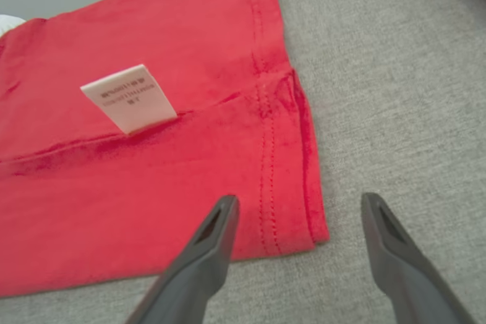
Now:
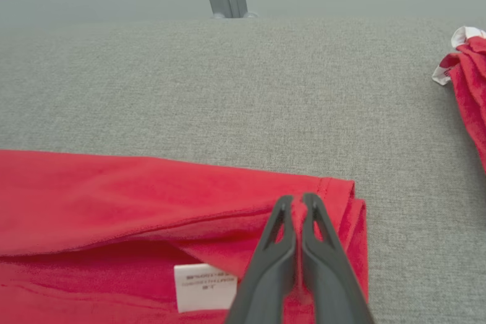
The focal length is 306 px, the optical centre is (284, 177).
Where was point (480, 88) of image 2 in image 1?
out of view
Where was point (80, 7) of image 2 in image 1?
hidden
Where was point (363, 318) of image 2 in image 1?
on the gripper
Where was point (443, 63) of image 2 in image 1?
out of view
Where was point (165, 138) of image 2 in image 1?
hidden
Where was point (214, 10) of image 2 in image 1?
out of view
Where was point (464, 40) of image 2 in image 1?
out of view
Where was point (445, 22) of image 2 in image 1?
out of view
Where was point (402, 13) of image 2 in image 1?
out of view
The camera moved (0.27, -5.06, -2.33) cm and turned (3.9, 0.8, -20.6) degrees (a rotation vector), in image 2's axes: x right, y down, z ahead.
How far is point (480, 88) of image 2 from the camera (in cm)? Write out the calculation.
In image 1: out of view, so can't triangulate
Depth: about 18.9 cm
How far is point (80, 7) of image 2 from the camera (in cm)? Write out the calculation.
In image 1: hidden, so can't triangulate
Depth: about 65.0 cm
